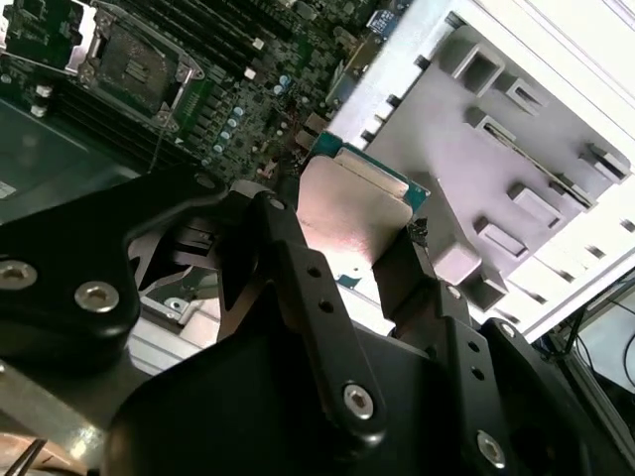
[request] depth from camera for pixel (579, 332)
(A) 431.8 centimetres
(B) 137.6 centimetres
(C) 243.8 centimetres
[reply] (B) 137.6 centimetres
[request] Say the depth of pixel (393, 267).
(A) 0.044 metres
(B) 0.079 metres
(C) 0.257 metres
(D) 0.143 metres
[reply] (D) 0.143 metres
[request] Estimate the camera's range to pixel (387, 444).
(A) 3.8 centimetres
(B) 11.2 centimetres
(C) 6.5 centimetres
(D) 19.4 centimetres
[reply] (C) 6.5 centimetres
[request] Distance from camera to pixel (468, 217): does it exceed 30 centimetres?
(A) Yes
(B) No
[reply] (A) Yes
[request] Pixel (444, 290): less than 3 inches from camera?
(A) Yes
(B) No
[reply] (B) No
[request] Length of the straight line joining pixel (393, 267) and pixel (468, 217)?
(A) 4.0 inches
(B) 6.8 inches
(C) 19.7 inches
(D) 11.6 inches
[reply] (D) 11.6 inches
